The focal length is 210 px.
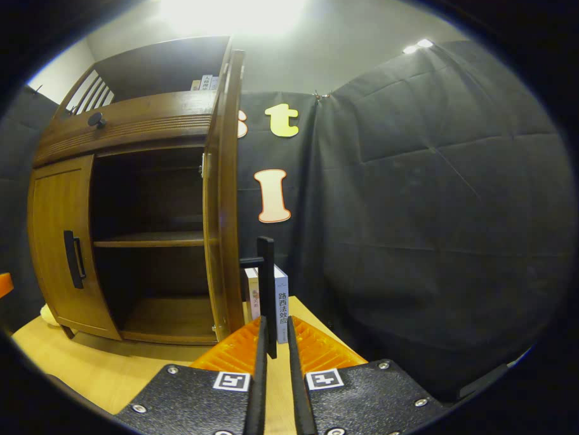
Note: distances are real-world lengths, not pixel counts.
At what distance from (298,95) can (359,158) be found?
0.69 meters

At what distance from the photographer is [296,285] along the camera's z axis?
1161 mm

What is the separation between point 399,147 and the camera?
24.98 inches

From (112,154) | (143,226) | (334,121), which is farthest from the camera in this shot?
(334,121)

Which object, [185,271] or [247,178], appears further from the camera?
[247,178]

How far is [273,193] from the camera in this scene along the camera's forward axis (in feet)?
3.60

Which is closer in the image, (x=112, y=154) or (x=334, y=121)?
(x=112, y=154)

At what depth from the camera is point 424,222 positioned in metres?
0.57

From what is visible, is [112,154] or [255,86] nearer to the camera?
[112,154]

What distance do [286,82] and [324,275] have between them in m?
1.36

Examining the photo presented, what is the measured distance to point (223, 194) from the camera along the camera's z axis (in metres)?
0.11

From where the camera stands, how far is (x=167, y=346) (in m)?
0.41

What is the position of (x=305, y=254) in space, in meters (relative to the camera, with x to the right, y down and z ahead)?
(0.090, 0.236, 1.125)

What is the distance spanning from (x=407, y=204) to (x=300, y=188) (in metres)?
0.62

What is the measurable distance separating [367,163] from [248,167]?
2.043ft

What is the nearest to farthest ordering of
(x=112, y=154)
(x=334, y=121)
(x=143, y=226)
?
(x=112, y=154) < (x=143, y=226) < (x=334, y=121)

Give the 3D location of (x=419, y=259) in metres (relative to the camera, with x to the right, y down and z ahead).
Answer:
(0.438, 0.152, 0.569)

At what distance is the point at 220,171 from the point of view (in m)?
0.11

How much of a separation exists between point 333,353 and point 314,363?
1.3cm

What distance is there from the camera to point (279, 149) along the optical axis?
108.6 centimetres

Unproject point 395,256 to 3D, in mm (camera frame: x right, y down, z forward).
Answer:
(382, 152, 643)

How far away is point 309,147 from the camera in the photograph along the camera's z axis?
110.4 cm

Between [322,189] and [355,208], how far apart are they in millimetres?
270
